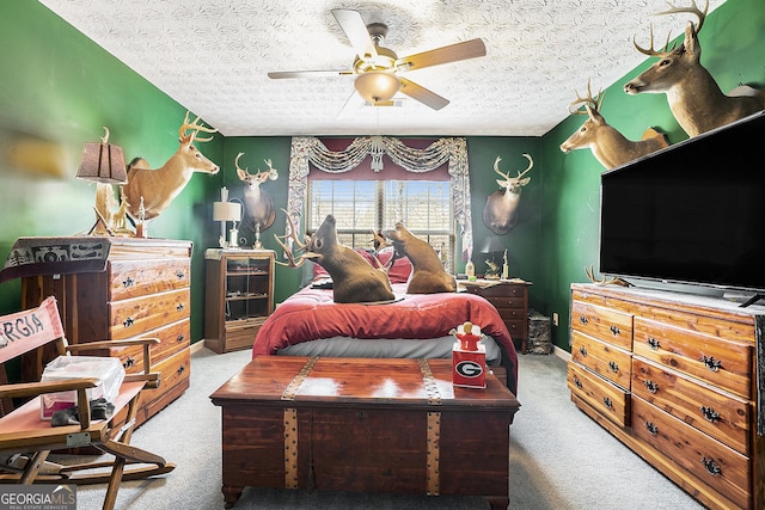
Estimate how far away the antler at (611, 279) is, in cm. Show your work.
Opposite edges: (584, 267), (629, 287)
Real span ≈ 33.9 cm
Span in pixels = √((629 − 584)² + (287 − 267)²) = 49 px
Focal length ≈ 400 px
Distance = focal length × real span ÷ span in pixels = 400 × 33.9 ÷ 49 = 276.7 cm
